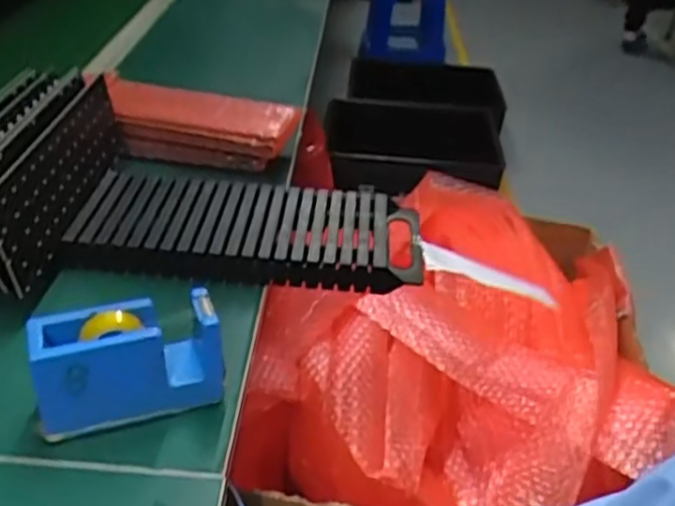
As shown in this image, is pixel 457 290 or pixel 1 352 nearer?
pixel 1 352

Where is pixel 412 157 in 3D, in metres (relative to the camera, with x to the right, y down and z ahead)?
(0.212, -0.267, 1.988)

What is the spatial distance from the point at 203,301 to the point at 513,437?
0.454 metres

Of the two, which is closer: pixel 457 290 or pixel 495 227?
pixel 457 290

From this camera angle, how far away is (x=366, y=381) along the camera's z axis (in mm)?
827

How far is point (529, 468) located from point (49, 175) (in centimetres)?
53.6

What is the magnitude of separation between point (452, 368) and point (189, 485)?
1.385 ft

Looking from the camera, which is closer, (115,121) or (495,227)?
(115,121)

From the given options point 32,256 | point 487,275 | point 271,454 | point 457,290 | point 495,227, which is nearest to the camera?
point 32,256

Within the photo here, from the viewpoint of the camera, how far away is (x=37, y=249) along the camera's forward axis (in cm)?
61.1

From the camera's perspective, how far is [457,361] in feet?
2.765

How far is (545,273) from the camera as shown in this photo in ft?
3.468

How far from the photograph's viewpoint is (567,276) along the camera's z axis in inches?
40.66

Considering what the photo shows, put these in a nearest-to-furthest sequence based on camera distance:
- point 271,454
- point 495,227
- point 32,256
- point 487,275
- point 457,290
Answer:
point 32,256 → point 487,275 → point 271,454 → point 457,290 → point 495,227

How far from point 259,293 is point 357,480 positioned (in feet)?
0.779

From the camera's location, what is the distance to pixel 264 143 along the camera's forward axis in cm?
81.7

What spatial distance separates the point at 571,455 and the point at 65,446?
1.575 feet

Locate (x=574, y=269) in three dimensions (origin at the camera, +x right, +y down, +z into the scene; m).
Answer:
(0.346, 0.024, 1.035)

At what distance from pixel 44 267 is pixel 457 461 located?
0.495 m

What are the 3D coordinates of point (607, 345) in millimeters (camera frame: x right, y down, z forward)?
(304, 104, 798)

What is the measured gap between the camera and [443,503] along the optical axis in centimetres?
76.2

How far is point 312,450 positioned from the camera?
79.8 centimetres

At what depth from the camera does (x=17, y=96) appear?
0.713 m
